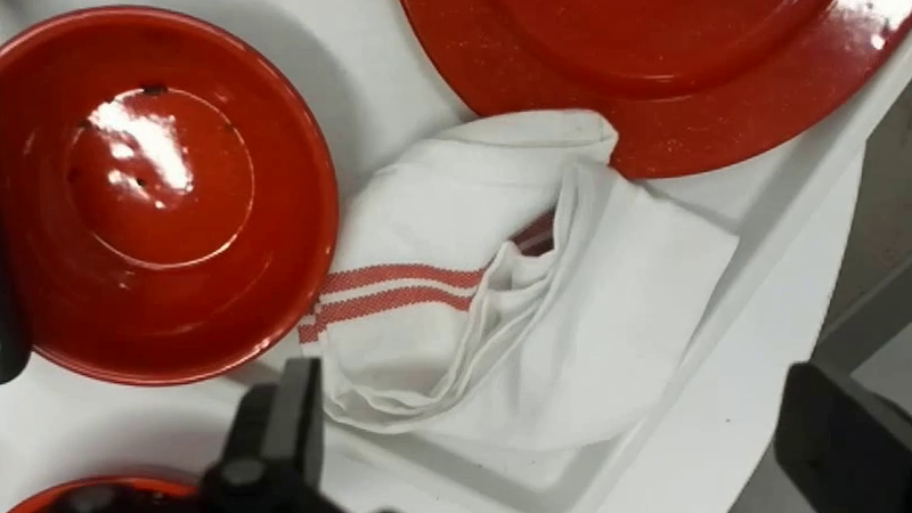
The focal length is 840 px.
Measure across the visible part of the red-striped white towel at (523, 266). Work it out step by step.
Actual size ≈ 17.7 cm
Edge pixels: (441, 442), (596, 114)
Size in the image = √((596 - 441)² + (442 - 114)²) = 363 px
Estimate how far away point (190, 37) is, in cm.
33.2
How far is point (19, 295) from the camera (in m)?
0.337
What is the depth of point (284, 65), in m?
0.387
